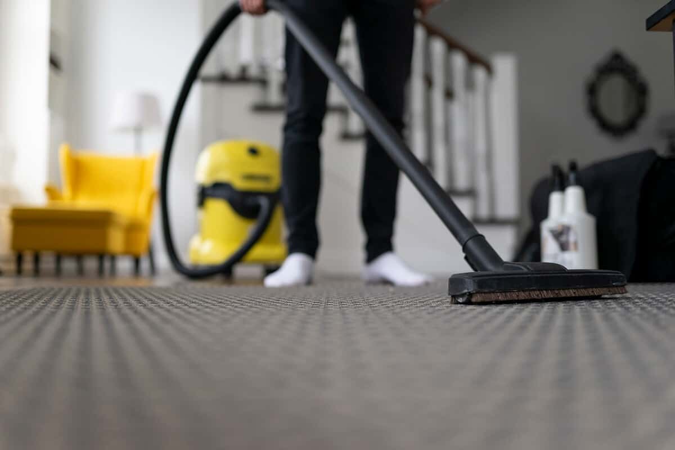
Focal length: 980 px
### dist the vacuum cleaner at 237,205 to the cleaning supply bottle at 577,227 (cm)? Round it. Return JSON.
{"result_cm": 182}

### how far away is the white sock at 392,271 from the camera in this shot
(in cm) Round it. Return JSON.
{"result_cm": 270}

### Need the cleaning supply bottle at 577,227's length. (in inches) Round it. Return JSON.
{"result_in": 11}

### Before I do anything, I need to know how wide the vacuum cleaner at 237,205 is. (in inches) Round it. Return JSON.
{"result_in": 14}

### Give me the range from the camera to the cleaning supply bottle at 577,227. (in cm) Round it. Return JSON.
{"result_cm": 261}

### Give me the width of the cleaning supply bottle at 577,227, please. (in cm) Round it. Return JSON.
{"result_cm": 9}

